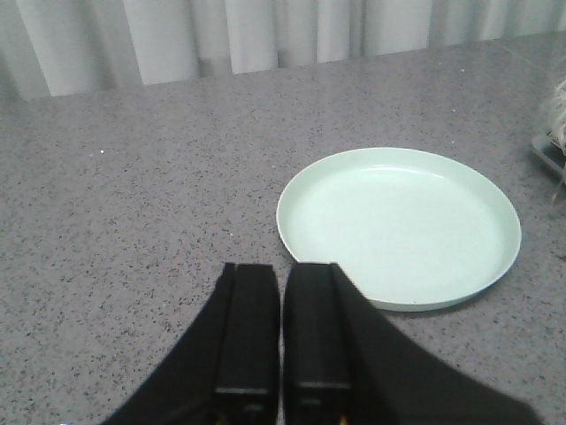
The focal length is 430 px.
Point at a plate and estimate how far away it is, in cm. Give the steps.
Position in the image: (419, 229)
Edge pixels: (305, 168), (497, 280)
Size in pixels = √((497 − 305)² + (280 − 168)²) = 222 px
True size ≈ 18.3 cm
Depth = focal length × true size / size in pixels = 430 × 18.3 / 222 = 35.4 cm
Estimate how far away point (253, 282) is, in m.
0.104
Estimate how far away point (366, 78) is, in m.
0.600
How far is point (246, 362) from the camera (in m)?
0.077
